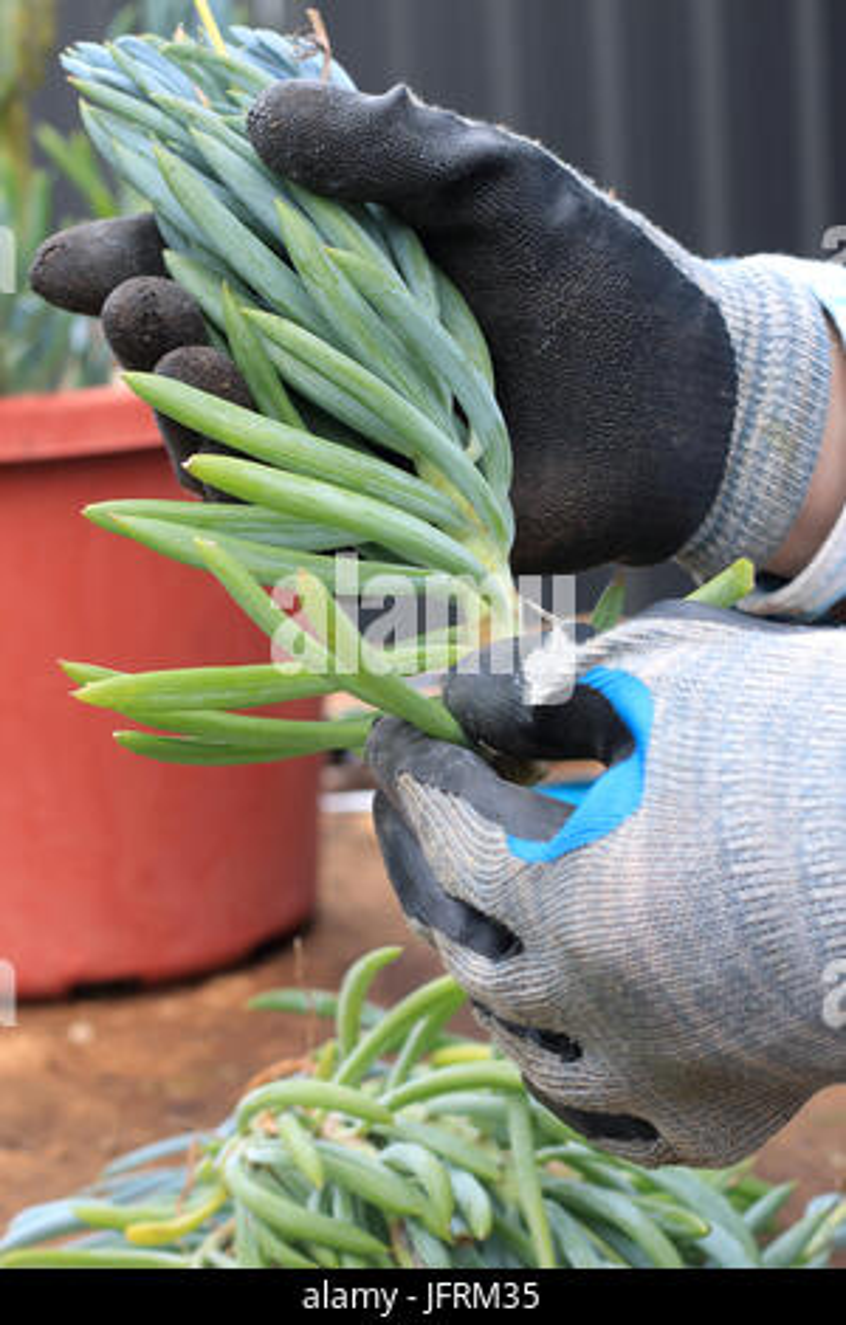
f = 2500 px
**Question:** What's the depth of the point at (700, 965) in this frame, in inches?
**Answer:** Roughly 19.5 in.

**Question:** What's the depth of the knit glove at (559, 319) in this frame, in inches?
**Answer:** Roughly 24.2 in.

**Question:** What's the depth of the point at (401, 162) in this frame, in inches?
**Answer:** Roughly 21.6 in.

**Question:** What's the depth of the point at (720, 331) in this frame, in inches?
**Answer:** Roughly 25.2 in.

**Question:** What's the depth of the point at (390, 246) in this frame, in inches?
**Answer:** Roughly 22.3 in.

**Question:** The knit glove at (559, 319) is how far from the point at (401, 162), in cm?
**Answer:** It comes to 8.1 cm.

